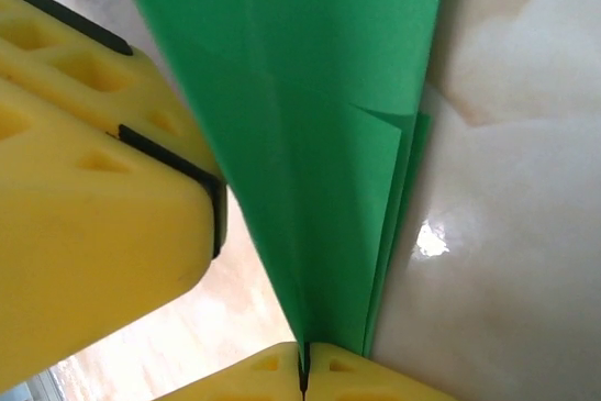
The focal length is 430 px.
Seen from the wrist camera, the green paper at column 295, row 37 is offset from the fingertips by 0.002 metres left.
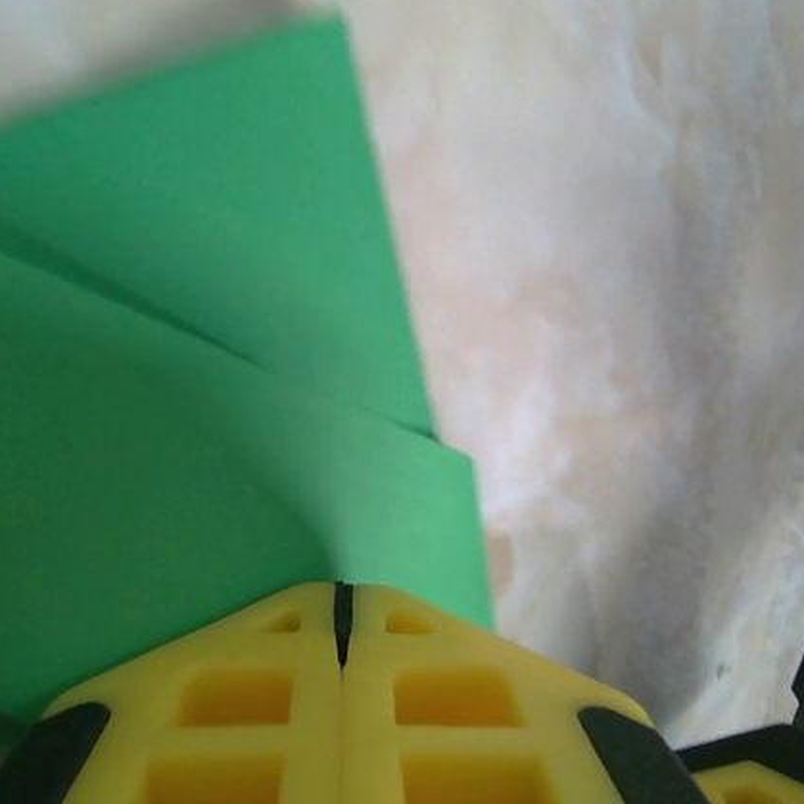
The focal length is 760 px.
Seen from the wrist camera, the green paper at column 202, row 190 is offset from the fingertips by 0.014 metres left.
